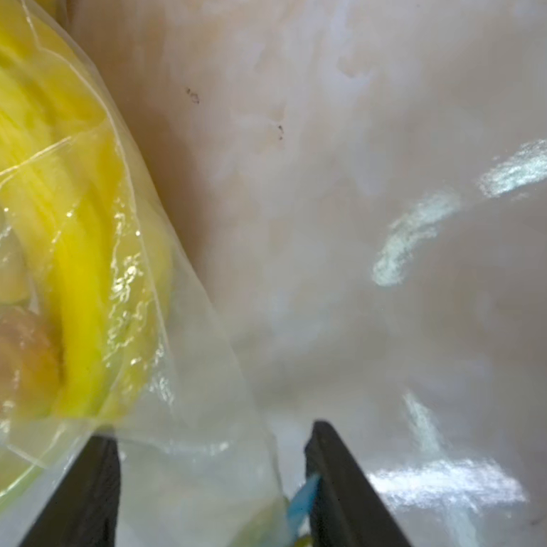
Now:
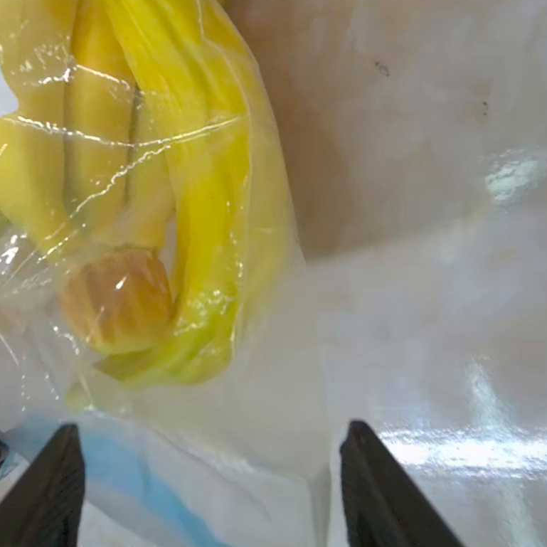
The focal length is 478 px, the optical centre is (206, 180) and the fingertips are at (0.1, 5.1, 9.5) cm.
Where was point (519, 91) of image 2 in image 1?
[308, 113]
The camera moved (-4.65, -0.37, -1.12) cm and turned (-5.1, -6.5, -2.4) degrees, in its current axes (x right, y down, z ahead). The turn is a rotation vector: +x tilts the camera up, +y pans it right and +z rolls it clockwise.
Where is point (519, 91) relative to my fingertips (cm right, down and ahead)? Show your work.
In image 1: (308, 113)
Lens distortion: small
With the camera's turn undone = (308, 113) rotated by (5.1, 6.5, 2.4) degrees = (372, 72)
Parallax in x = 372 - 519 = -147 px
Pixels from centre = 372 - 206 = 166 px
Depth = (focal length × move right - pixels from centre × move ahead) / parallax = (478 × (-4.65) - 166 × (-1.12)) / (-147) = (-2222.7 - (-185.92)) / (-147) = -2036.78 / (-147) = 13.9 cm
Right of the camera ≈ 9.2 cm
Down from the camera ≈ -2.4 cm
Offset = (right, down, depth) - fingertips = (9.2, -2.4, 13.9) - (0.1, 5.1, 9.5) = (9.1, -7.5, 4.4) cm
Between the fingers? no
